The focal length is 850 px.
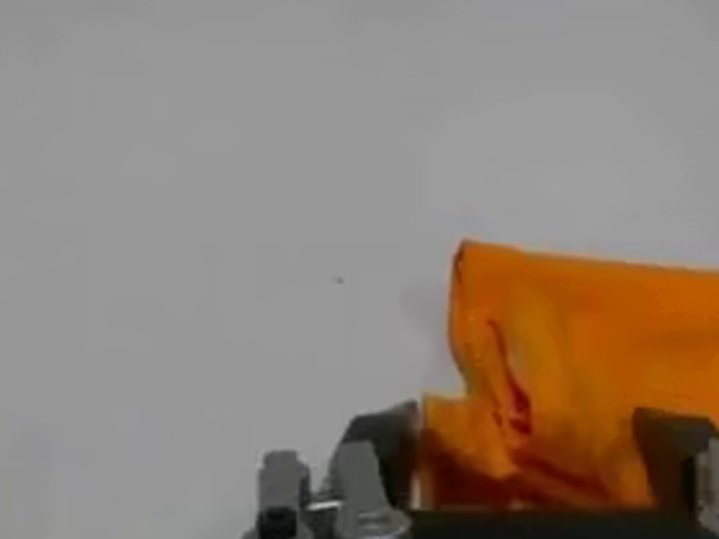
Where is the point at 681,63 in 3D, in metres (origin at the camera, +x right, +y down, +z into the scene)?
(0.170, -0.109, 0.427)

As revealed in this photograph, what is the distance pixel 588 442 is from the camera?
0.244 metres

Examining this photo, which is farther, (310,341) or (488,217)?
(488,217)

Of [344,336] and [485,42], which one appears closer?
[344,336]

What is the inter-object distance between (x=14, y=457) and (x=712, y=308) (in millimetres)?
207

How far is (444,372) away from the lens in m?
0.250

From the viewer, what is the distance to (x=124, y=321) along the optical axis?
26.5 cm

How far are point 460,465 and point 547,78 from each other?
0.224 m

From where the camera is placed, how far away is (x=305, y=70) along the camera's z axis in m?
0.398

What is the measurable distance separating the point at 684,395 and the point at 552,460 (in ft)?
0.154

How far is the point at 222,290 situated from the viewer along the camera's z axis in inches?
10.87

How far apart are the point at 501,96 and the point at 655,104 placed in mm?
76

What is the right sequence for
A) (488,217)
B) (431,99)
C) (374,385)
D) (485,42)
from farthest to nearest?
(485,42) → (431,99) → (488,217) → (374,385)

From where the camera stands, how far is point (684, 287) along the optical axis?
0.880 feet

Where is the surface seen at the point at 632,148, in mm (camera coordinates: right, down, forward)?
(119, -52, 355)

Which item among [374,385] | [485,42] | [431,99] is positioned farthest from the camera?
[485,42]

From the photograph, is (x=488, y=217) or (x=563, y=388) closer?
(x=563, y=388)

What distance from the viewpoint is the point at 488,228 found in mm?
305

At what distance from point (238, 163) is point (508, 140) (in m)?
0.112

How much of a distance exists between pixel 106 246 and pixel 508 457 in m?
0.147

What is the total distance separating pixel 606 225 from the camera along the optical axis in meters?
0.309

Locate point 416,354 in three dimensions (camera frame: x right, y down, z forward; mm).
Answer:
(18, 25, 256)

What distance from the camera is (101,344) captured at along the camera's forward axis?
25.7 centimetres
